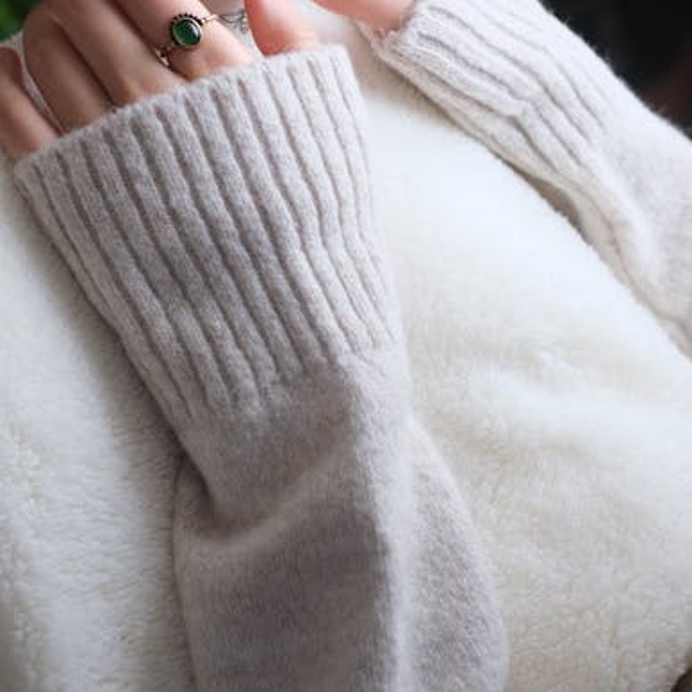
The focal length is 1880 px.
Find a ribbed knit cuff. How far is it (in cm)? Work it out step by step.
Location: (223, 230)
Opposite edges: (213, 77), (238, 402)
Apparent size = √((238 − 213)² + (402 − 77)²) = 326 px
Real size ≈ 10.0 cm
Depth = focal length × real size / apparent size = 1880 × 10.0 / 326 = 57.7 cm
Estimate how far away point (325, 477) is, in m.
0.558
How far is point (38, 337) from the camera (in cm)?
57.4
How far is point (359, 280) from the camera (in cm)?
58.1
